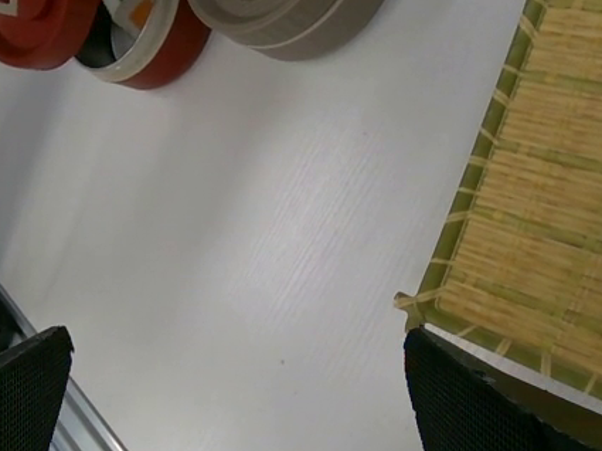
(1) Sideways, where's the red lid at column 31, row 14 compared to the fingertips? Answer in a sentence.
Solution: The side-to-side move that centers the gripper on the red lid at column 31, row 14 is 0.124 m to the left.
(2) Determine if the end effector, advanced 0.1 m along its pointing direction, would still be short of the red lid at column 31, row 14.
Solution: Yes
